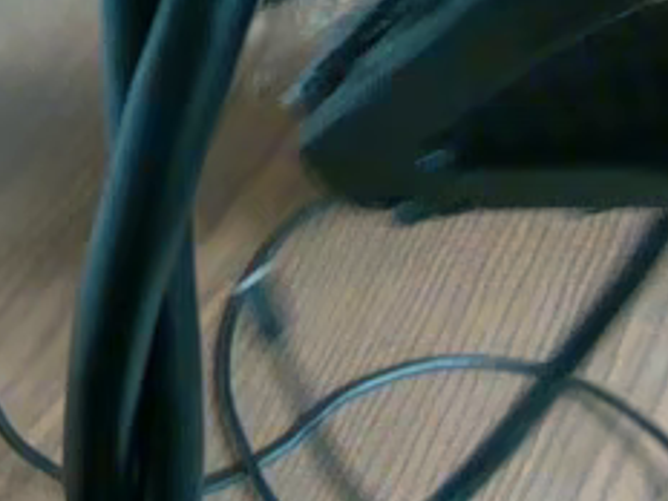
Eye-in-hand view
* **lens-to-pixel x=202, y=15 distance:** 0.060 metres
* **pixel x=335, y=496 depth value:** 0.353 metres
* **pixel x=413, y=439 depth value:** 0.371 metres
* **pixel x=332, y=453 camera distance:** 0.362 metres
* **nearer to lens (pixel x=539, y=372 / pixel x=611, y=205):** Pixel x=611, y=205
* **pixel x=38, y=53 camera depth:** 0.455 metres
